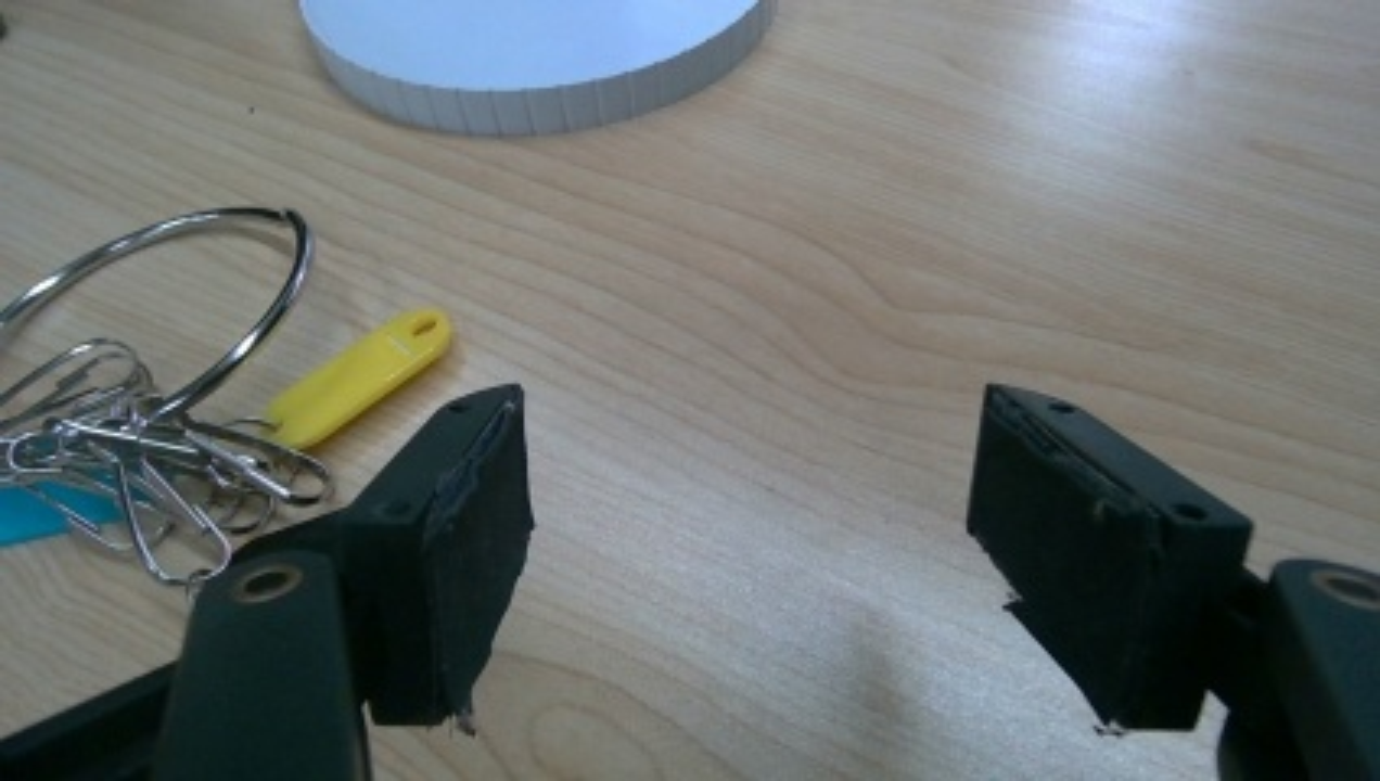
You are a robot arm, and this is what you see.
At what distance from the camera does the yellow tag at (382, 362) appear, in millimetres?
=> 163 millimetres
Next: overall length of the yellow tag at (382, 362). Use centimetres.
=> 4.5 centimetres
